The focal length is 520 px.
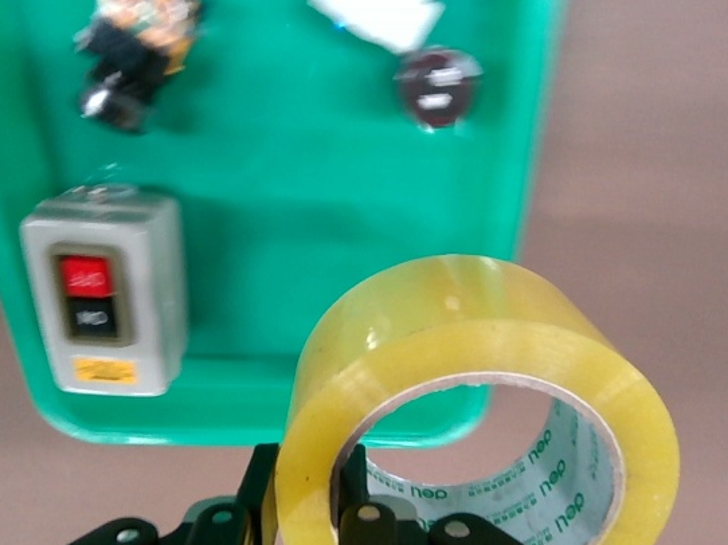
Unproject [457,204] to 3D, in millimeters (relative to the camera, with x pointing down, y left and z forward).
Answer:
(-35, -49, 275)

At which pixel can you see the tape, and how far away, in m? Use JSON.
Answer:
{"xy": [486, 338], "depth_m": 0.121}

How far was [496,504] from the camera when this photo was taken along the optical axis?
0.591 feet

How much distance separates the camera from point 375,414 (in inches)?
5.03

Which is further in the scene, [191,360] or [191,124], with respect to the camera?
[191,360]

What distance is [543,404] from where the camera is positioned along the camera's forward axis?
1.119 ft

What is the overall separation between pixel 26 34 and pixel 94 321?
0.134m

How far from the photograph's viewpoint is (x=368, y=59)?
241 mm

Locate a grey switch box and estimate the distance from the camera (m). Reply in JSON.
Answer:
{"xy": [105, 291], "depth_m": 0.231}

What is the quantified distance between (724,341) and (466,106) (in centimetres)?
23.7

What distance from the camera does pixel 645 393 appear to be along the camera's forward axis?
128mm

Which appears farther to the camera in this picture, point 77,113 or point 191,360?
point 191,360

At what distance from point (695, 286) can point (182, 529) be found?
0.990ft

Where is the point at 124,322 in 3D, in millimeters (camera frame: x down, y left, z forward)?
(24, 113, 239)

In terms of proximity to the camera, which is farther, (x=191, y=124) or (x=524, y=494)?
(x=191, y=124)

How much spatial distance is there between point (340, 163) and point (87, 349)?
0.154 metres

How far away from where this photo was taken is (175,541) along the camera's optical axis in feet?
0.374

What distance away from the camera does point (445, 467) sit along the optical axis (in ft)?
1.193

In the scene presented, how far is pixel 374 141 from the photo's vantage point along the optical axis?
258mm
